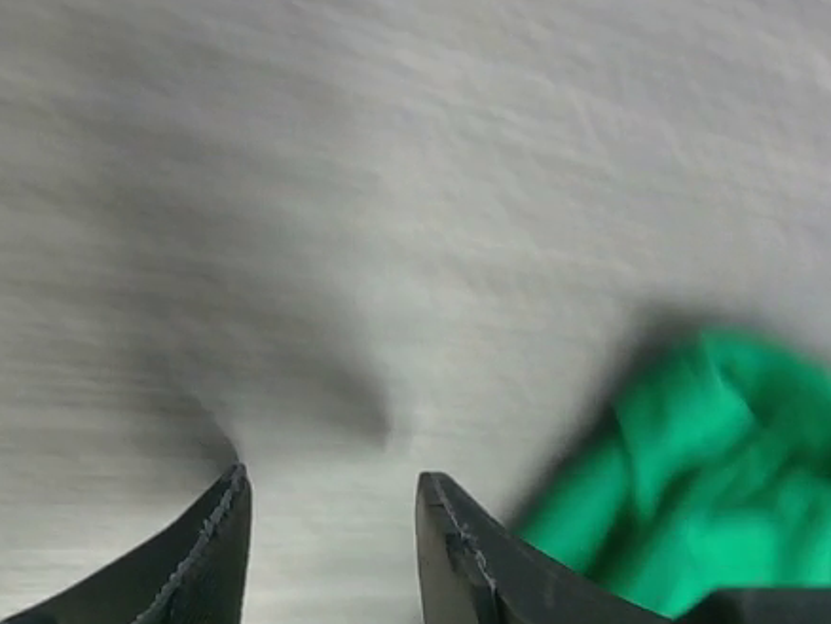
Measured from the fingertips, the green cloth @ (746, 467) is 10.4 centimetres away.
